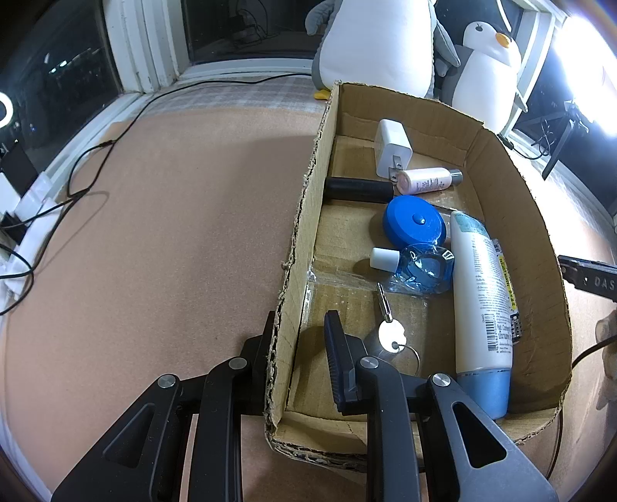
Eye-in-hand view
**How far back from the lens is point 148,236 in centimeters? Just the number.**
15.9

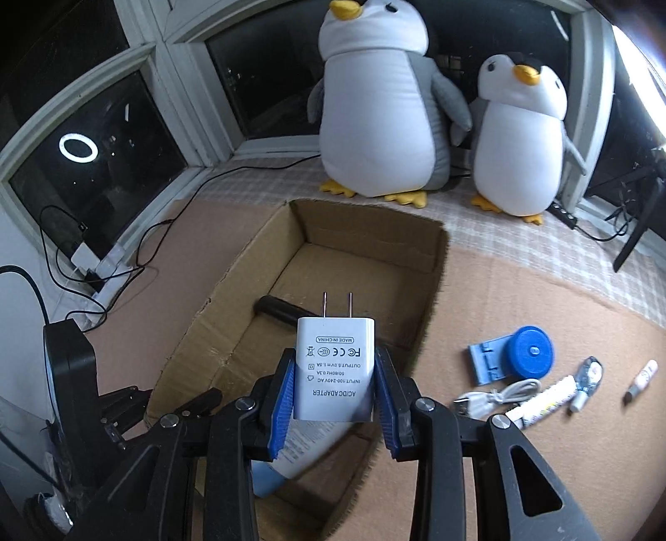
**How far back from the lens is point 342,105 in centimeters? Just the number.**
24.2

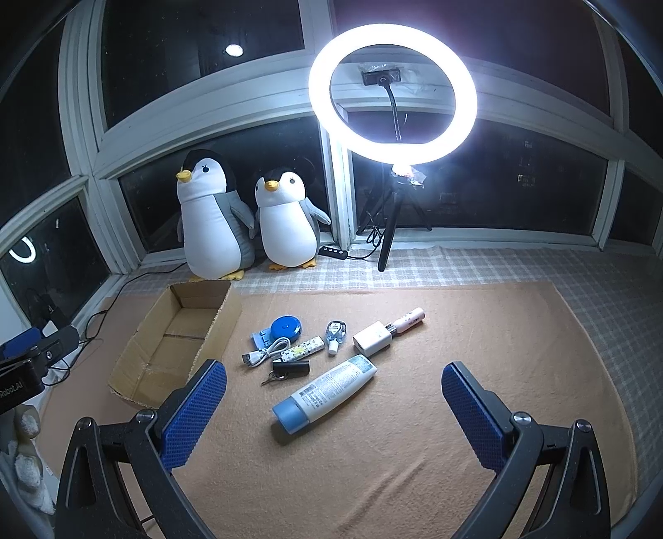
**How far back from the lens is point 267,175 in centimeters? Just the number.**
46.4

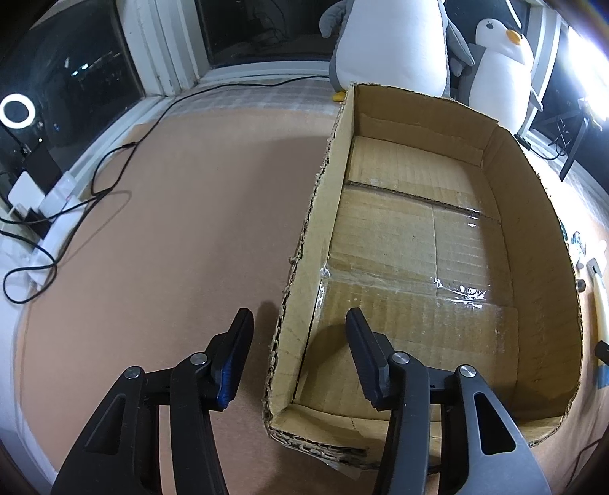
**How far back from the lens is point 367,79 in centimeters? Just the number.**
23.3

